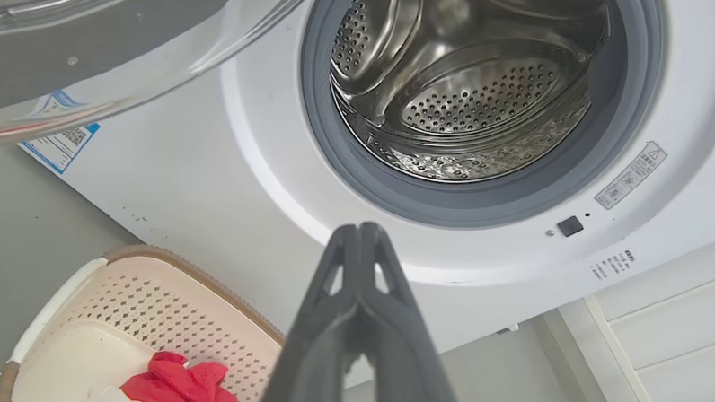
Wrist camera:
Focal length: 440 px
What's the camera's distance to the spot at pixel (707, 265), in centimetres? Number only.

156.4

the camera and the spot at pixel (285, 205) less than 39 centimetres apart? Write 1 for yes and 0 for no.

0

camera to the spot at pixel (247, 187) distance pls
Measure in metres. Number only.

0.522

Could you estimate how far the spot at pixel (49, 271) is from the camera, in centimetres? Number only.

52.5

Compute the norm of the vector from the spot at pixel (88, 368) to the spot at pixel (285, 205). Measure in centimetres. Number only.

28.7

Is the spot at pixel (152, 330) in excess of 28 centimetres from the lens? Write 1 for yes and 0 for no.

1

